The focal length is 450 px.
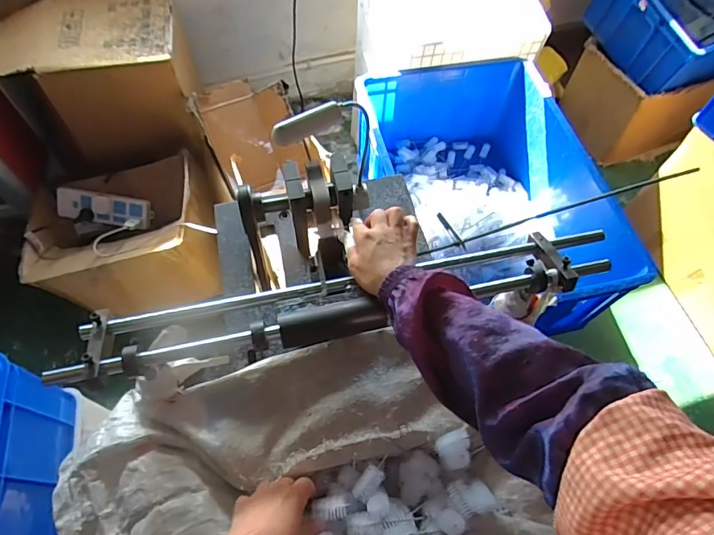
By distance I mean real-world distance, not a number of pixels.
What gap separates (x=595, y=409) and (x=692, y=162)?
1.10 meters

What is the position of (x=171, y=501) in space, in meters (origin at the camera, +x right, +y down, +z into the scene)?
(-0.212, 0.268, 0.520)

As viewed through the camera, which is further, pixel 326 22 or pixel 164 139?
pixel 326 22

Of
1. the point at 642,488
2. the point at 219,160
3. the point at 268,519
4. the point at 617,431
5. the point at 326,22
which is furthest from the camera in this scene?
the point at 326,22

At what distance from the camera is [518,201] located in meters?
1.08

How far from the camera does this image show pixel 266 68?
1547 mm

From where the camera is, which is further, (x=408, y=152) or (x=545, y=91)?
(x=408, y=152)

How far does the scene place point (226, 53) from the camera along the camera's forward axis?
4.952 ft

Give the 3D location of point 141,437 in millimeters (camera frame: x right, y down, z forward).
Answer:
(-266, 211, 563)

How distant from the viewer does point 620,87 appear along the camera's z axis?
1.34 meters

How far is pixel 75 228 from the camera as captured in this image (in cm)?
130.2

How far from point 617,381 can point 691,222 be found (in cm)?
113.2

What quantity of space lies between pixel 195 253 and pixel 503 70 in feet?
2.83

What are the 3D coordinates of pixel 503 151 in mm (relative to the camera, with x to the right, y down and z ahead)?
(374, -296, 1157)

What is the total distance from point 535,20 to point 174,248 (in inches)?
39.05

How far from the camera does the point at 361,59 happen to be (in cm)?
121.6

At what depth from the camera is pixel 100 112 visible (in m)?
1.18

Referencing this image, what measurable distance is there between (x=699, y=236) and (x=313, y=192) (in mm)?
1116

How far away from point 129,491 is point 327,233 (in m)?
0.40

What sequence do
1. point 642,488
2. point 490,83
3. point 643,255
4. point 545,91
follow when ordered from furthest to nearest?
point 490,83, point 545,91, point 643,255, point 642,488

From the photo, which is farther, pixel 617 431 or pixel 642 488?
pixel 617 431

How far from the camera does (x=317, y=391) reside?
1.919ft

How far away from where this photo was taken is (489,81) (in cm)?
108.5
